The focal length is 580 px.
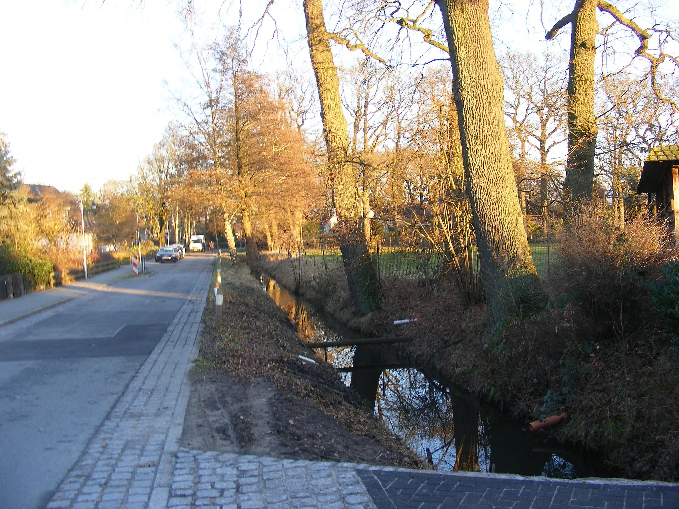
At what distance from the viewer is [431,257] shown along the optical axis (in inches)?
573

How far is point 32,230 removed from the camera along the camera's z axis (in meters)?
25.8

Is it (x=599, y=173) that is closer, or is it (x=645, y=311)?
(x=645, y=311)

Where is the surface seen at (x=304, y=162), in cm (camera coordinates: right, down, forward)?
(-145, -383, 2411)

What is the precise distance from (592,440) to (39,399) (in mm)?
6650

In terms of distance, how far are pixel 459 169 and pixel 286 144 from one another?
19.4 m

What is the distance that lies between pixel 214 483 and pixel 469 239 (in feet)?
31.5

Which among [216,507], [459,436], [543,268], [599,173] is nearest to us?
[216,507]

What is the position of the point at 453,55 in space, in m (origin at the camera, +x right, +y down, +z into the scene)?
(1.93, -3.37, 9.83)

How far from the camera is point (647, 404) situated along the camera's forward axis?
6402 millimetres

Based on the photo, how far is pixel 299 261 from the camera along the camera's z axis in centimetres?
2633

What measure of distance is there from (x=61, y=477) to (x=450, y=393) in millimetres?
7196

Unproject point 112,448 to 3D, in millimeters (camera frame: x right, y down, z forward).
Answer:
(-2066, 1764, 5285)

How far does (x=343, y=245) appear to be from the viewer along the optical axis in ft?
50.3

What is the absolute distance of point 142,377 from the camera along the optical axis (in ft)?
26.6

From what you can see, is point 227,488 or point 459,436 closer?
point 227,488

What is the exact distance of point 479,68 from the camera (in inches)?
382

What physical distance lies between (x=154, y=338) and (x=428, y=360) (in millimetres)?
5592

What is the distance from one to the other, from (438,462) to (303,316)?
12643 mm

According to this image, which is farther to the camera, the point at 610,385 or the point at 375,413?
the point at 375,413

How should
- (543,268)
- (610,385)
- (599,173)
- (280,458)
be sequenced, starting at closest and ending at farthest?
1. (280,458)
2. (610,385)
3. (543,268)
4. (599,173)

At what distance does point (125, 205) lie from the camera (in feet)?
192

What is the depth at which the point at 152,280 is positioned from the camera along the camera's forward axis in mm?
29188
